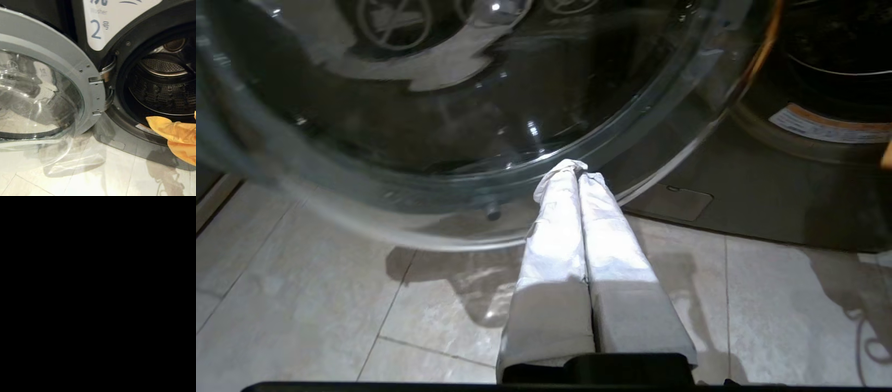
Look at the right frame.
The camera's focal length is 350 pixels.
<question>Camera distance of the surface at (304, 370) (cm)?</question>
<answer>Maybe 66.2 centimetres.</answer>
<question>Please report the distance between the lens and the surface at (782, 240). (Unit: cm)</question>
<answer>That's 80.2 centimetres.</answer>
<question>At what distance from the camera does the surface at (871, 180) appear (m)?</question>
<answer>It's about 0.602 metres away.</answer>
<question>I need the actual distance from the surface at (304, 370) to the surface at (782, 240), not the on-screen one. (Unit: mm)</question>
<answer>It's about 1034 millimetres.</answer>
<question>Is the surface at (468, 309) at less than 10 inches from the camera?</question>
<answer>no</answer>
